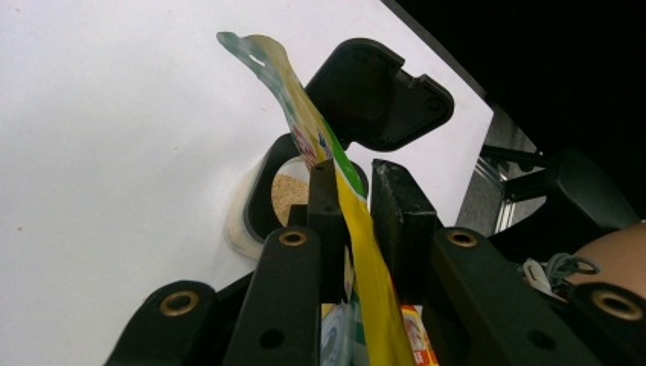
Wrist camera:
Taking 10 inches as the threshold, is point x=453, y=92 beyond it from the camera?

yes

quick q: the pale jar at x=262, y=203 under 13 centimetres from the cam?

no

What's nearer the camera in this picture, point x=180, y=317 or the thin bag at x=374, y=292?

point x=180, y=317

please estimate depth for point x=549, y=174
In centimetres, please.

38.1 centimetres

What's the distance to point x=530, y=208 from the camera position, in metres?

1.474 metres

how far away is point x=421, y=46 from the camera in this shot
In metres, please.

0.427 metres

